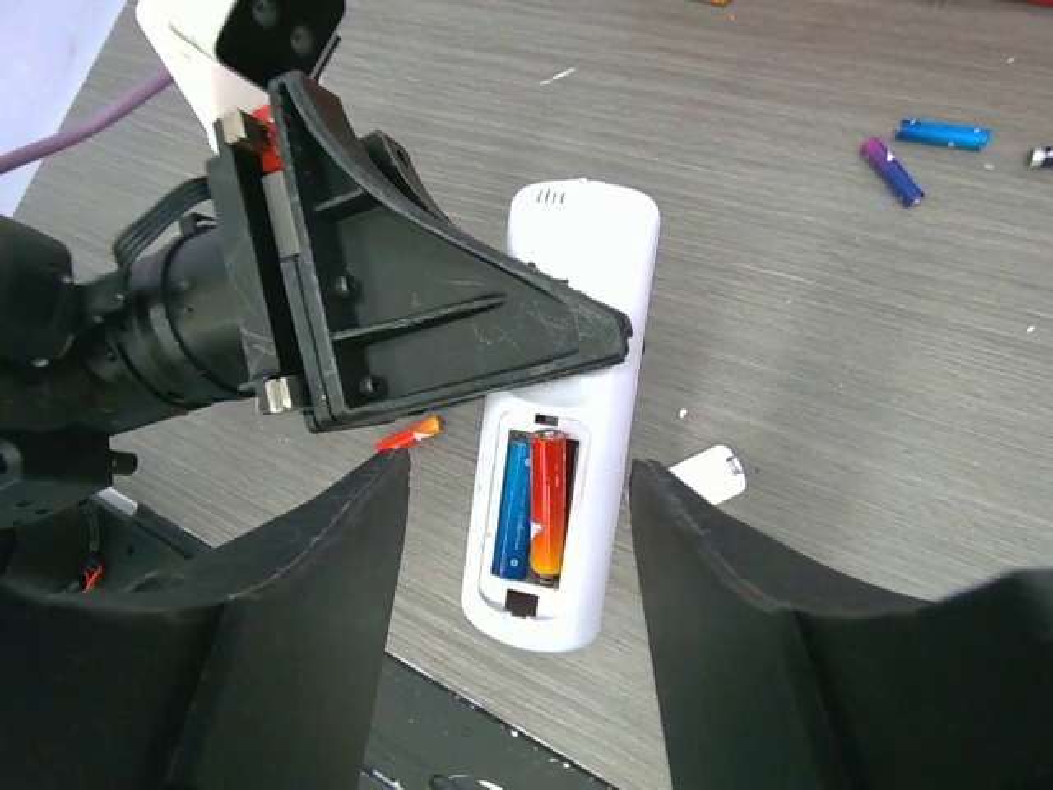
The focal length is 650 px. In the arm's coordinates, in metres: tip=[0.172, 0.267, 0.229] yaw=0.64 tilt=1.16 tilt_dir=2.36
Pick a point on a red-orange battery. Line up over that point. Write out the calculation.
Red-orange battery: at (547, 443)
Spot straight below the gripper: (559, 490)
Offset right in the image ≈ -0.002 m
Offset up in the image ≈ 0.013 m
Image right, in the arm's axes = (cos(yaw), sin(yaw)) = (cos(0.64), sin(0.64)) = (0.802, 0.597)
Image up, in the arm's axes = (-sin(yaw), cos(yaw)) = (-0.597, 0.802)
Move = offset right · image right + offset up · image up = -0.002 · (0.802, 0.597) + 0.013 · (-0.597, 0.802) = (-0.009, 0.009) m
Target = tip + move = (0.172, 0.267) + (-0.009, 0.009) = (0.163, 0.276) m
Distance to move = √((-0.009)² + 0.009²) = 0.013 m
Lined up before moving (within 0.02 m)? 0.013 < 0.02, so yes
